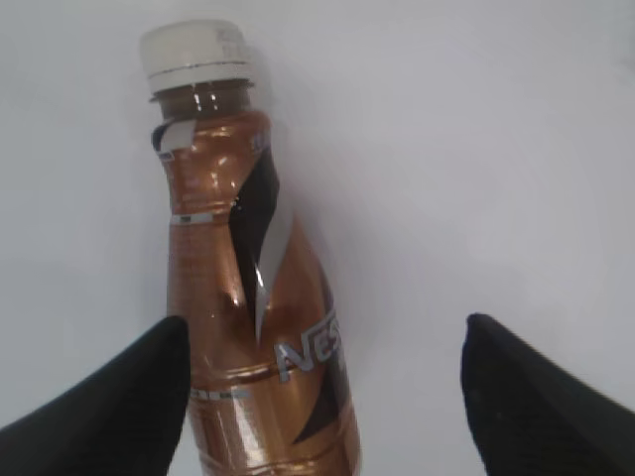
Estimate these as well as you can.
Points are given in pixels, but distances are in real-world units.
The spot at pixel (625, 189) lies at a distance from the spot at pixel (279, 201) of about 0.15 m.
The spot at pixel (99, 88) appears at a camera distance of 0.18 m.
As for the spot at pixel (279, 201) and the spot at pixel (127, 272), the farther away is the spot at pixel (127, 272).
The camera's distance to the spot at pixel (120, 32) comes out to 0.17 m.
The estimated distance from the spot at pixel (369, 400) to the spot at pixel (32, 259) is 0.15 m.
